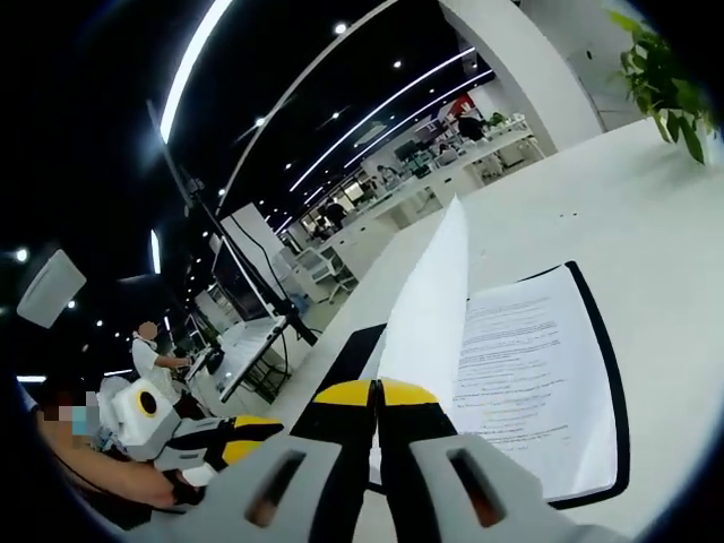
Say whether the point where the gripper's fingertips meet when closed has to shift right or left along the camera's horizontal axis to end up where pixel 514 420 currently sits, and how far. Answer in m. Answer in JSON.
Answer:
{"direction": "right", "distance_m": 0.127}

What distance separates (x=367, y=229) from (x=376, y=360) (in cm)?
240.2

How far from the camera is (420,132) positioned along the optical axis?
14.389ft

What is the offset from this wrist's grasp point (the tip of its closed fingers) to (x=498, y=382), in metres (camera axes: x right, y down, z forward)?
(0.130, 0.051, 0.084)

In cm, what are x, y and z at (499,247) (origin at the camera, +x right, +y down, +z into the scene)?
(27.1, -6.3, 45.3)

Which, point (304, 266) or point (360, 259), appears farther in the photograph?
point (304, 266)

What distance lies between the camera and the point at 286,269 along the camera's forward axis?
3.790m

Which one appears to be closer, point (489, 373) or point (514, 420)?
point (514, 420)

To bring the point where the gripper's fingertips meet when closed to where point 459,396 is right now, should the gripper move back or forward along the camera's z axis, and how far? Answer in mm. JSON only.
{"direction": "forward", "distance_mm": 104}

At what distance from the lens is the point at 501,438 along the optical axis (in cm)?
15.4

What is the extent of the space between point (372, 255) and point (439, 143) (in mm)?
3151

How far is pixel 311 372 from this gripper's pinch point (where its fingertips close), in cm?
45.3

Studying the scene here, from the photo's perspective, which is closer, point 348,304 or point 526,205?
point 526,205

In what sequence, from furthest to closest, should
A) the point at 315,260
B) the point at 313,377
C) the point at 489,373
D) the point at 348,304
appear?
the point at 315,260 → the point at 348,304 → the point at 313,377 → the point at 489,373

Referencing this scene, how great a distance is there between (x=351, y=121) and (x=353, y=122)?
60 millimetres

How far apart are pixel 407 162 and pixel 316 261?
3.539 m

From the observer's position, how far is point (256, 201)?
4920 millimetres

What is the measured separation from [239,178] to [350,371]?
4.595m

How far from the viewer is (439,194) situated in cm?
225.2

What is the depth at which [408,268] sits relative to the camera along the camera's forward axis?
69.2cm

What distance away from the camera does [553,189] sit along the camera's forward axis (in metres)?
0.472

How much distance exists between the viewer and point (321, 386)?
44.4 centimetres

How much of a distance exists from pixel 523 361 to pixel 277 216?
6.012 m

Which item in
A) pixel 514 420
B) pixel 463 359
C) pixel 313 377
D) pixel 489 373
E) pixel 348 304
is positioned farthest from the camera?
pixel 348 304

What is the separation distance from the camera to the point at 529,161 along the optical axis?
3258 mm

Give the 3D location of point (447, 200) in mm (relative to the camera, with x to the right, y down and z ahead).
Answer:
(765, -766, 2242)

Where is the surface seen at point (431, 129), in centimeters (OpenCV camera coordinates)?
(127.6, -312.8, 427.3)
